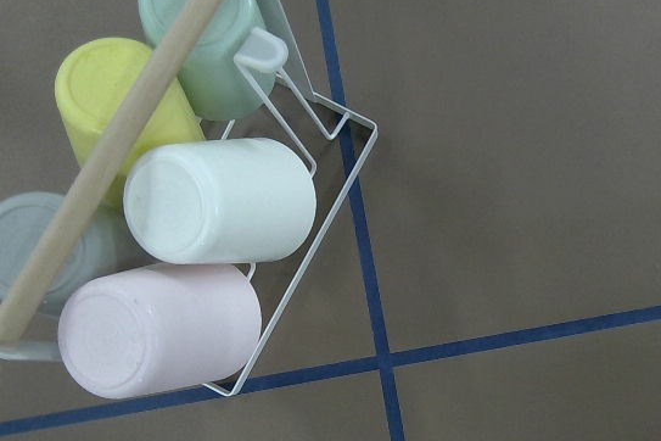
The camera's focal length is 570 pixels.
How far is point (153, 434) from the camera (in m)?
0.412
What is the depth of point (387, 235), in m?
0.423
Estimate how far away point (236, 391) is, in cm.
40.9
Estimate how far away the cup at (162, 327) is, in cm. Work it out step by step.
Real size ≈ 10.0 cm
Endpoints: (61, 350), (258, 306)
Size in pixels = √((258 - 61)² + (350 - 306)²) = 202 px
Depth = focal length × real size / size in pixels = 570 × 10.0 / 202 = 28.2 cm
